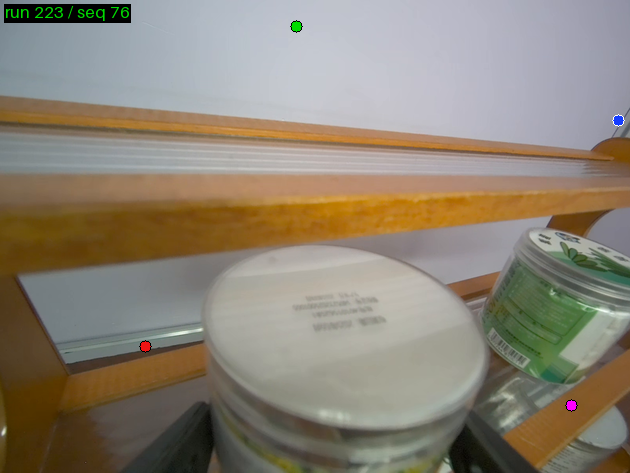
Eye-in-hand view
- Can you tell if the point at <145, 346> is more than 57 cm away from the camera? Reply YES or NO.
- NO
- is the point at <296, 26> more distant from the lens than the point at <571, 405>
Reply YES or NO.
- YES
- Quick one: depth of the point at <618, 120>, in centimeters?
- It's about 49.1 cm away.
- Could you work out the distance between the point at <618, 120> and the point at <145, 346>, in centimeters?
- About 89.0 cm apart.
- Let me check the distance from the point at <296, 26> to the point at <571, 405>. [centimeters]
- The distance is about 38.7 cm.
